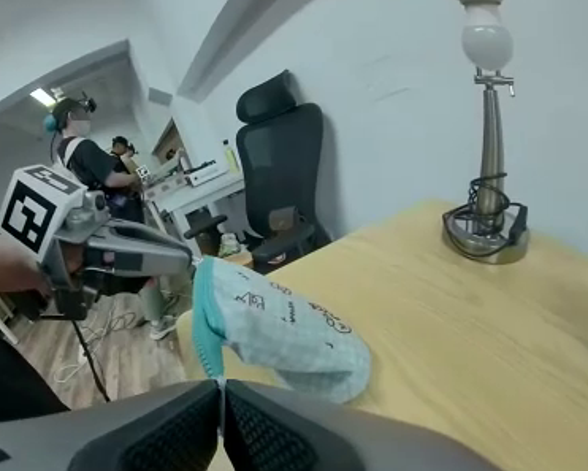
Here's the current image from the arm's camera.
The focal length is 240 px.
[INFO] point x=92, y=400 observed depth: 84 cm
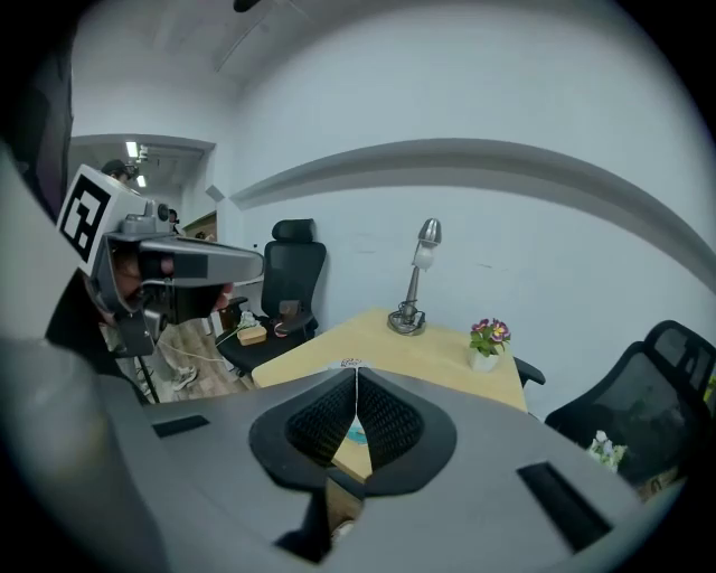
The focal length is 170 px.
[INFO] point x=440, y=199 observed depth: 68 cm
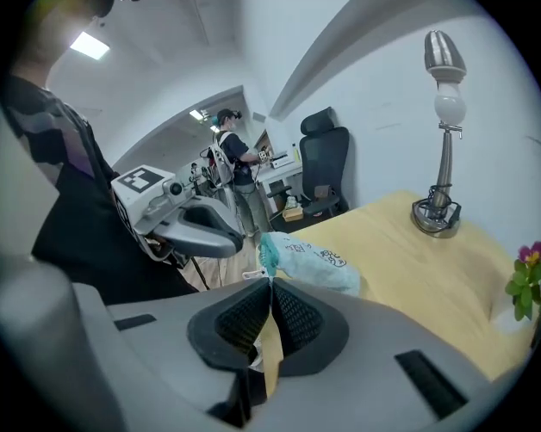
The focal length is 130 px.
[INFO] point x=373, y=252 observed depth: 24 cm
